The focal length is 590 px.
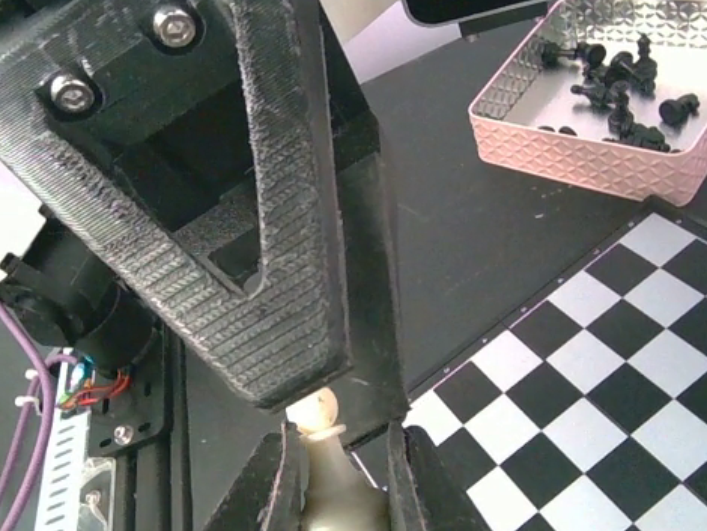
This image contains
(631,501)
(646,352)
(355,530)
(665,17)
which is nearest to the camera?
(355,530)

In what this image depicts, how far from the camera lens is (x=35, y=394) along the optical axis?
1.689ft

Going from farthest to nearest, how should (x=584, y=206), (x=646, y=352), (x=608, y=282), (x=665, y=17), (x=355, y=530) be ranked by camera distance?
1. (x=665, y=17)
2. (x=584, y=206)
3. (x=608, y=282)
4. (x=646, y=352)
5. (x=355, y=530)

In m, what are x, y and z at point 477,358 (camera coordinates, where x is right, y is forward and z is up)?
(0.079, 0.382, -0.060)

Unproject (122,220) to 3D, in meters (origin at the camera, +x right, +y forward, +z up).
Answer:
(-0.036, 0.090, 0.007)

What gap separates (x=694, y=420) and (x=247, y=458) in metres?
0.275

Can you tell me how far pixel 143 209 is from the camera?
91 millimetres

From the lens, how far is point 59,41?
9.6cm

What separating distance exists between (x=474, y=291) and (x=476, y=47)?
0.319 metres

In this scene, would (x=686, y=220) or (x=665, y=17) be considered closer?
(x=686, y=220)

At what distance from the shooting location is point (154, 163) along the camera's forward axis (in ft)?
0.421

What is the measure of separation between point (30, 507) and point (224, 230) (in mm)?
426

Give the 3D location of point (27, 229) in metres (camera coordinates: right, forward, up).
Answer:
(-0.222, 0.388, 0.025)

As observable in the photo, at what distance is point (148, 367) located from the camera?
18.95 inches

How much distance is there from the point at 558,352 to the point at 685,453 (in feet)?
0.276

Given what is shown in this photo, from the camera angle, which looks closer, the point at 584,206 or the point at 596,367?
the point at 596,367

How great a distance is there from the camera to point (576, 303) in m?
0.383

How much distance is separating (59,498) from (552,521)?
357 millimetres

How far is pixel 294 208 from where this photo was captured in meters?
0.085

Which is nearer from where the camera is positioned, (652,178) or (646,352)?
(646,352)

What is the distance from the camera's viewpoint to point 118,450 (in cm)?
44.2

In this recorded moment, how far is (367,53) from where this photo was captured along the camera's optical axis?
694mm

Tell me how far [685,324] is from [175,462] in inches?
13.81
